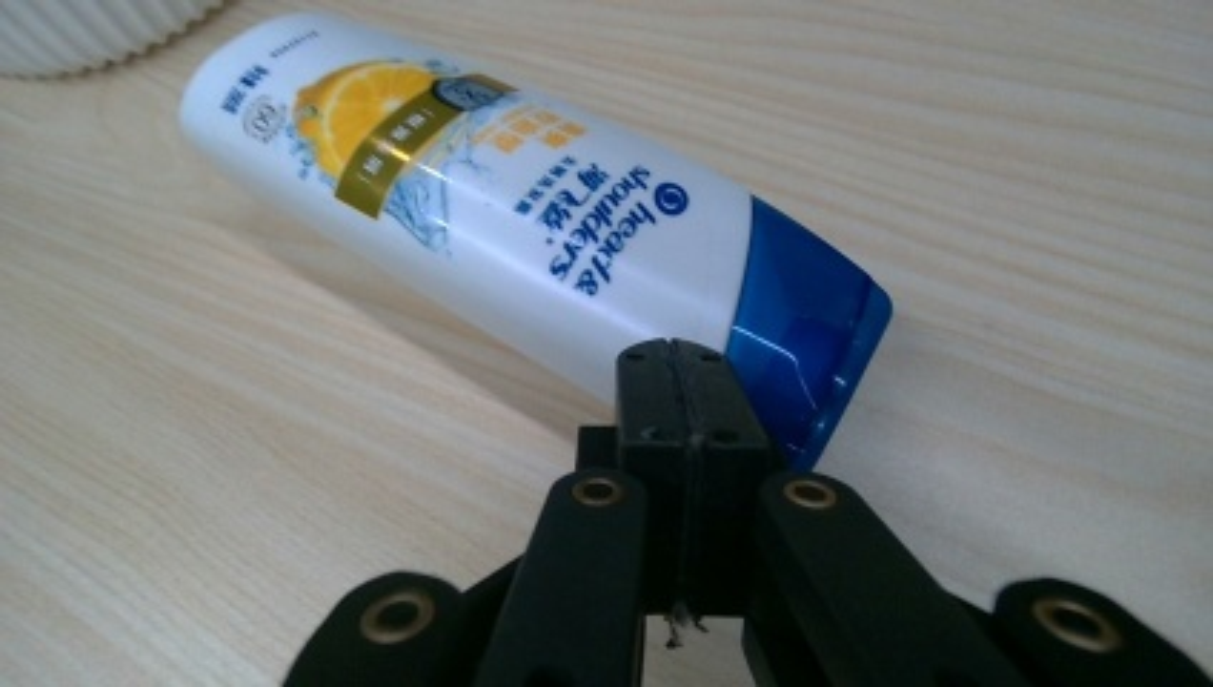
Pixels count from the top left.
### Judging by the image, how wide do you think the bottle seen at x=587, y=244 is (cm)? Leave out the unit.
5

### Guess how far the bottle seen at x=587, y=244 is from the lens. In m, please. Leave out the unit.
0.12

